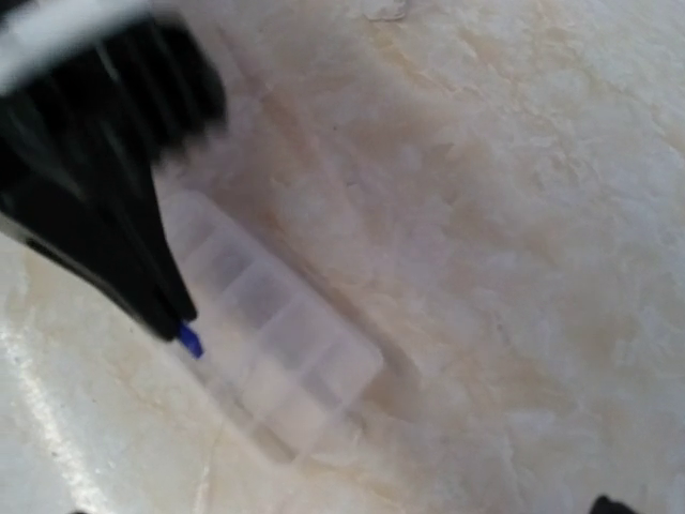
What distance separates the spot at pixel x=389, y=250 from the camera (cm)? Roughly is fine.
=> 28 cm
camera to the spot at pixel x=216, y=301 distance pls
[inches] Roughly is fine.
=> 11 in
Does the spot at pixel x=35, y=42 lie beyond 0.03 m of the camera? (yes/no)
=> yes
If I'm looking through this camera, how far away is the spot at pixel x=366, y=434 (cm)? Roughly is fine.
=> 25 cm
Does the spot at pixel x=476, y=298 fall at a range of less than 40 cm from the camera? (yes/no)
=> yes
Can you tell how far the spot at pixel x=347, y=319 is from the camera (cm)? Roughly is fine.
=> 27 cm
